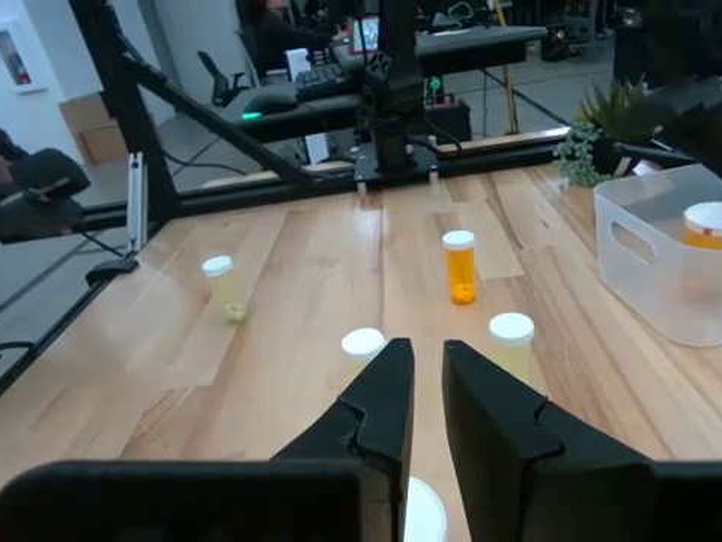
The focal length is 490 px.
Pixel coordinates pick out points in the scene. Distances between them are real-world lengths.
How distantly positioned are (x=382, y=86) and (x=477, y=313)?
377 millimetres

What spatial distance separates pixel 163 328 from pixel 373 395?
44.7 centimetres

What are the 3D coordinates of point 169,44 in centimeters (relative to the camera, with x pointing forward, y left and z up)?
(436.2, 167.2, 198.2)

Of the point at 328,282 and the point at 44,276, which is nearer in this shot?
the point at 328,282

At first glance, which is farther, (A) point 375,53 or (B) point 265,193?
(B) point 265,193

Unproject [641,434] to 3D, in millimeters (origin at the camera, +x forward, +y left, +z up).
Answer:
(274, -164, -95)

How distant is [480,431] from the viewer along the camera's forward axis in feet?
0.25

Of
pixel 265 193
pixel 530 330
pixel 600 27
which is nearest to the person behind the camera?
pixel 530 330

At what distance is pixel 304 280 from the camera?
0.52 meters

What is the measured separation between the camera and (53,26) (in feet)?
12.47

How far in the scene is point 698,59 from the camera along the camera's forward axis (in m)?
0.33

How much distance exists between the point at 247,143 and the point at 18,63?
13.643 feet

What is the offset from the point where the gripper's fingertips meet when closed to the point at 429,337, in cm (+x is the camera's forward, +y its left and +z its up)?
(28.5, -3.9, -3.5)

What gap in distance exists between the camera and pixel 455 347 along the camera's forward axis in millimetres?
100

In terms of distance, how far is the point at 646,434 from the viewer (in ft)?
0.90

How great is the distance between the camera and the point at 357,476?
35 millimetres

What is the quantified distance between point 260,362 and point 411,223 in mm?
275

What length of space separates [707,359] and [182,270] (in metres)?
0.53

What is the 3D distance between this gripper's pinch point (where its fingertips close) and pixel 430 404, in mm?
232

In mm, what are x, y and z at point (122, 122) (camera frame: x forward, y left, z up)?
(697, 330, 206)

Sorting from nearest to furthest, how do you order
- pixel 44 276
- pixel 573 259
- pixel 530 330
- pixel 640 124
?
pixel 530 330 < pixel 640 124 < pixel 573 259 < pixel 44 276

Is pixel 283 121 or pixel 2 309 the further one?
pixel 283 121

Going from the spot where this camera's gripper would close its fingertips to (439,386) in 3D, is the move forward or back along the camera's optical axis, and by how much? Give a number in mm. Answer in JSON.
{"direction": "forward", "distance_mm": 234}

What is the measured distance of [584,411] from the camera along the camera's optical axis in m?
0.30

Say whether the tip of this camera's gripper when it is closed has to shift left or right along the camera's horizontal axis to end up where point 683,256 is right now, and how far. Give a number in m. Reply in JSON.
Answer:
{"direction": "right", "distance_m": 0.188}

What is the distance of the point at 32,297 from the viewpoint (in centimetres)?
60.0
